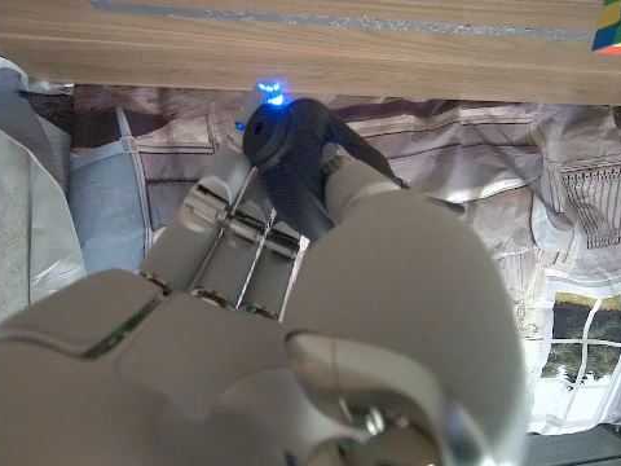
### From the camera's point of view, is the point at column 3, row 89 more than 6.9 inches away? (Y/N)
Y.

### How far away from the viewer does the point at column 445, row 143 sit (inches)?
26.7

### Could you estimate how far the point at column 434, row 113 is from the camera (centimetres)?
68.0

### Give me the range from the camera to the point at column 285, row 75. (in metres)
0.503

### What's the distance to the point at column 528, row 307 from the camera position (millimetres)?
788

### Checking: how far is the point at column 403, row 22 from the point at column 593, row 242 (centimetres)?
73.1

